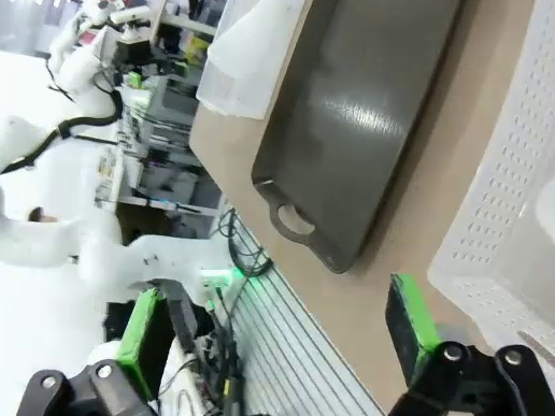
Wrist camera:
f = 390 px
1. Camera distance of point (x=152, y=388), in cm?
Close to 10.8cm.
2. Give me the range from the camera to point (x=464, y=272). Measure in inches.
Roughly 11.0in from the viewpoint.
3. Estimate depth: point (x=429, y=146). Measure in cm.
About 37.4cm from the camera.
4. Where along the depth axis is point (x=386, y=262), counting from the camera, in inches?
Depth: 15.9in.
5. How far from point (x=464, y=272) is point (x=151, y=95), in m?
My estimate is 2.426m.
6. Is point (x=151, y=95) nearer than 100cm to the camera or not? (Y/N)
N
